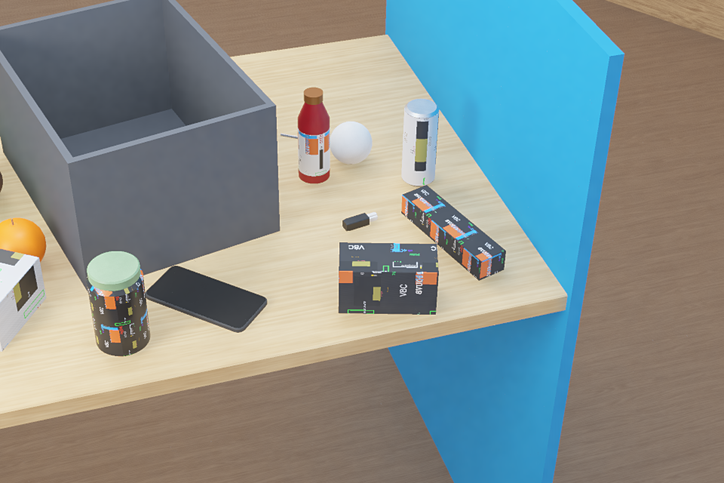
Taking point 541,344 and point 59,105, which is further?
point 59,105

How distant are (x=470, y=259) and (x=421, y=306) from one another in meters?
0.118

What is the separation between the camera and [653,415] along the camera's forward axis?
258.8cm

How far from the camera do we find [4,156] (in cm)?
198.9

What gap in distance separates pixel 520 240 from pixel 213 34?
2224mm

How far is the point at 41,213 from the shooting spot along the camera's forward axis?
6.118 feet

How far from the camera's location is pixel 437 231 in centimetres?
181.3

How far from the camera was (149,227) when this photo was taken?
171.7 cm

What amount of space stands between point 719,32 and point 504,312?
8.051ft

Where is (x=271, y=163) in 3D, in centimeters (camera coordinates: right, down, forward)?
(-13.0, -11.2, 176.4)

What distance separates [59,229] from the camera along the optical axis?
1774 millimetres

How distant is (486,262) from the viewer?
1.748m

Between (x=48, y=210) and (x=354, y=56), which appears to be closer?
(x=48, y=210)

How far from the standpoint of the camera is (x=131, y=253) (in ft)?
5.663

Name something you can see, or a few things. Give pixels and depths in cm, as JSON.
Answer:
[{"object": "plug", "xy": [359, 221], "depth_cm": 184.6}, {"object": "can", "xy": [419, 142], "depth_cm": 188.6}]

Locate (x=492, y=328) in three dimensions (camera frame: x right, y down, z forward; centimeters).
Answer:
(21.9, 14.6, 206.2)

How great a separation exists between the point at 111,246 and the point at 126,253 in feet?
0.385

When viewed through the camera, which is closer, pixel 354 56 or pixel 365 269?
pixel 365 269
